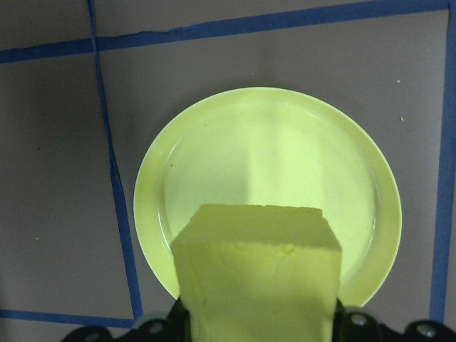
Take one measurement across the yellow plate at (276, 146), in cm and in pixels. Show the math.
Actual size ~ 18.1 cm
Edges: (136, 188), (399, 200)
Apparent size = sqrt((399 - 136)**2 + (200 - 188)**2) = 263 px
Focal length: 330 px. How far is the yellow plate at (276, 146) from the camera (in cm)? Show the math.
Depth = focal length * actual size / apparent size = 330 * 18.1 / 263 = 22.7 cm
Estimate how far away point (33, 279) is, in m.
0.310
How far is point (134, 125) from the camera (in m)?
0.251
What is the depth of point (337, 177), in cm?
22.6
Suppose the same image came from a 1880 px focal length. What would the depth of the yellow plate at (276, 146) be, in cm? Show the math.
Depth = focal length * actual size / apparent size = 1880 * 18.1 / 263 = 129.4 cm
